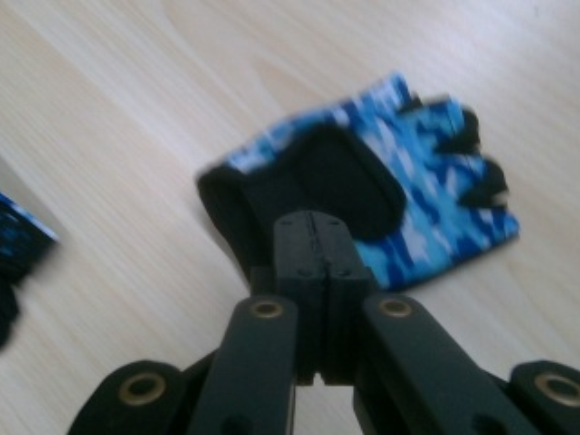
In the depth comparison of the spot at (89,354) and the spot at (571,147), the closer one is the spot at (89,354).
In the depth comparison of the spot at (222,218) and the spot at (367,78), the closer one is the spot at (222,218).
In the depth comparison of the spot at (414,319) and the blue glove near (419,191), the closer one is the spot at (414,319).
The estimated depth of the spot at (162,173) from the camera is 17cm.
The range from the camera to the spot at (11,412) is 13cm.
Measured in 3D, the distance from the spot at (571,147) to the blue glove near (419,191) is 9cm.
